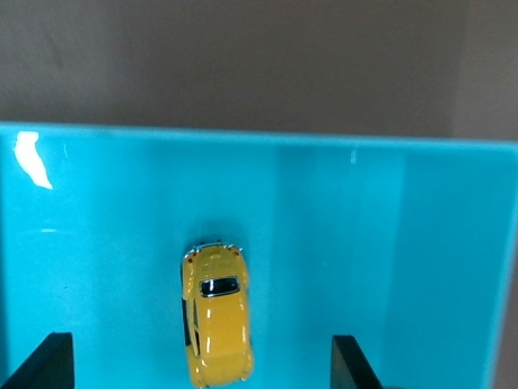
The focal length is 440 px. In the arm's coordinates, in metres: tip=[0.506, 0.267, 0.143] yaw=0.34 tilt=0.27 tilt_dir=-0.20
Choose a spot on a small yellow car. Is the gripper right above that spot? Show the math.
Small yellow car: at (213, 271)
Spot straight below the gripper: (168, 225)
Error right in the image ≈ 0.025 m
Error up in the image ≈ -0.024 m
Image right, in the arm's axes = (cos(yaw), sin(yaw)) = (cos(0.34), sin(0.34)) = (0.943, 0.333)
Image up, in the arm's axes = (-sin(yaw), cos(yaw)) = (-0.333, 0.943)
Move = error right × image right + error up × image up = 0.025 × (0.943, 0.333) + (-0.024) × (-0.333, 0.943) = (0.032, -0.014) m
New position = tip + move = (0.506, 0.267) + (0.032, -0.014) = (0.538, 0.253) m
Distance to move = √(0.032² + (-0.014)²) = 0.035 m
Lined up (within 0.02 m)? 0.035 ≥ 0.02, so no
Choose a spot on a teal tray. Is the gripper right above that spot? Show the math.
Teal tray: at (18, 232)
Spot straight below the gripper: (168, 225)
Error right in the image ≈ -0.095 m
Error up in the image ≈ 0.005 m
Image right, in the arm's axes = (cos(yaw), sin(yaw)) = (cos(0.34), sin(0.34)) = (0.943, 0.333)
Image up, in the arm's axes = (-sin(yaw), cos(yaw)) = (-0.333, 0.943)
Move = error right × image right + error up × image up = -0.095 × (0.943, 0.333) + 0.005 × (-0.333, 0.943) = (-0.091, -0.027) m
New position = tip + move = (0.506, 0.267) + (-0.091, -0.027) = (0.415, 0.240) m
Distance to move = √((-0.091)² + (-0.027)²) = 0.095 m
Lined up (within 0.02 m)? 0.095 ≥ 0.02, so no
